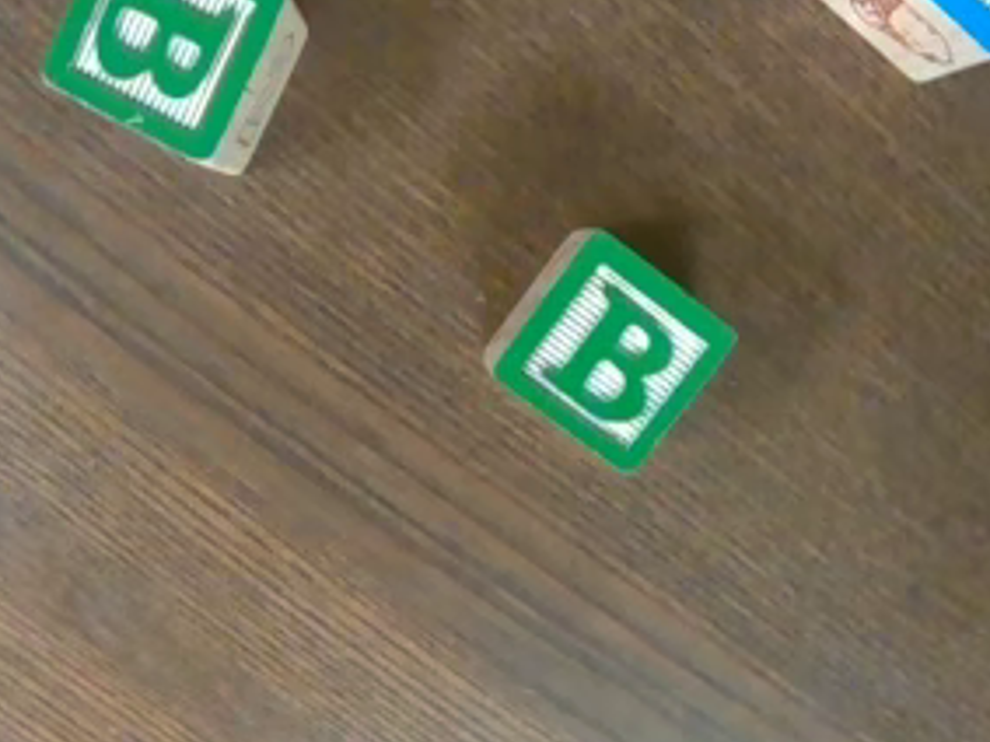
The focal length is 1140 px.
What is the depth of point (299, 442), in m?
0.22
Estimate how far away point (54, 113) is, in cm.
20.9
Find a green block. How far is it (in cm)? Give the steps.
Pixel: (610, 351)
Endpoints: (532, 291), (686, 407)
Size in the image = sqrt((686 - 532)^2 + (407 - 291)^2) = 193 px
True size ≈ 3.2 cm
Depth = focal length * true size / size in the image = 1140 * 3.2 / 193 = 18.9 cm
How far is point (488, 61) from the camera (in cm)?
20.8
